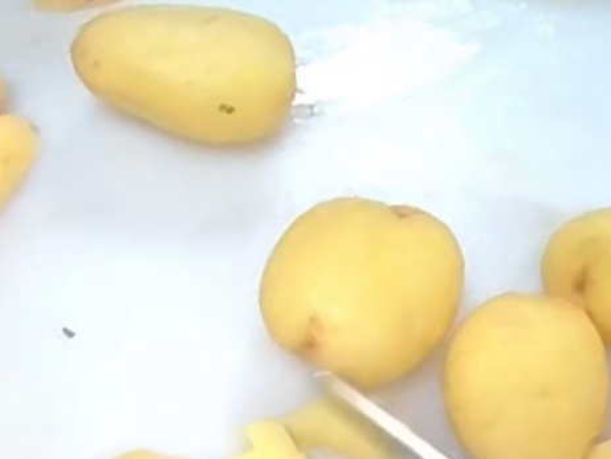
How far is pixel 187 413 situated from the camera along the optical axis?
0.50 metres

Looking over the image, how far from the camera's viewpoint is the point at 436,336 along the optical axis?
49.3 centimetres

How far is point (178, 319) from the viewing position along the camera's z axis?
0.53 m

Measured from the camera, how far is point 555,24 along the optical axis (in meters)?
0.71

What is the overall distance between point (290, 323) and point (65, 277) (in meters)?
0.14

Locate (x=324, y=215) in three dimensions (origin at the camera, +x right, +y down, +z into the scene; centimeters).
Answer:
(1.0, -0.7, 50.8)

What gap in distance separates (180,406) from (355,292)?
11.5 centimetres

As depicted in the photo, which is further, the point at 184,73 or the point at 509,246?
the point at 509,246

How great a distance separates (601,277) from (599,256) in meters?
0.01

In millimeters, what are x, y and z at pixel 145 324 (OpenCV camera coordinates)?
(-88, 52, 525)

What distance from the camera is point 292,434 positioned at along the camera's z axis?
0.48m

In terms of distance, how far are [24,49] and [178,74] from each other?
5.59 inches

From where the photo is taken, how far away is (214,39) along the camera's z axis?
55.1cm

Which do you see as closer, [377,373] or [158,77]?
[377,373]

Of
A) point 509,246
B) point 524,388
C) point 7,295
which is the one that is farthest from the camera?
point 509,246

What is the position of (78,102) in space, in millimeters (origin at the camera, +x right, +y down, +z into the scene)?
(-142, -79, 599)

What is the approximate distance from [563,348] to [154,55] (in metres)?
0.28

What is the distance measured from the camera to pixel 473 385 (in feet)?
1.57

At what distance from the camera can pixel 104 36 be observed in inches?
21.39

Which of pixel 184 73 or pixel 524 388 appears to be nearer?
pixel 524 388

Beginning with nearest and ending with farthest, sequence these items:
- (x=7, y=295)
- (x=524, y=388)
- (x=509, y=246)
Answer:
(x=524, y=388)
(x=7, y=295)
(x=509, y=246)

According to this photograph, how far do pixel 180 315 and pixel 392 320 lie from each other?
124 millimetres

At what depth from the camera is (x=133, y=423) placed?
19.68 inches
